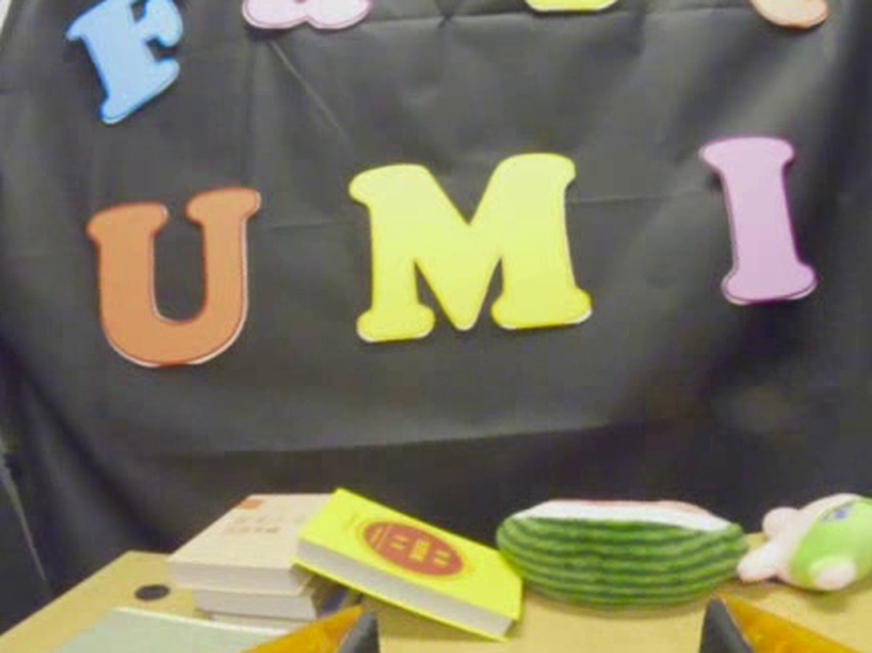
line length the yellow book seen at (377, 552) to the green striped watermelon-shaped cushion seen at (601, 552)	26.1 centimeters
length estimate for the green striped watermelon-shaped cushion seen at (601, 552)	30.1 centimeters
